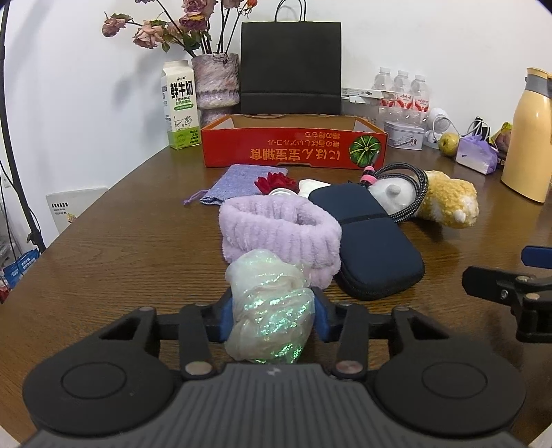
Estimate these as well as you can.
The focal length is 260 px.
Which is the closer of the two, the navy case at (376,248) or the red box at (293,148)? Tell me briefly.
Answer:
That would be the navy case.
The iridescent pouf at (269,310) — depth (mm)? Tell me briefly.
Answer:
It's 119 millimetres away.
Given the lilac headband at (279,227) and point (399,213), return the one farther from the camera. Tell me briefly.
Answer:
I think point (399,213).
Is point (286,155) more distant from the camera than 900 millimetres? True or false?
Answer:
False
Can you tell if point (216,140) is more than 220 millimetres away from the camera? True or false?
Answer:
True
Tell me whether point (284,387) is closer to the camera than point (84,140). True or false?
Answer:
True
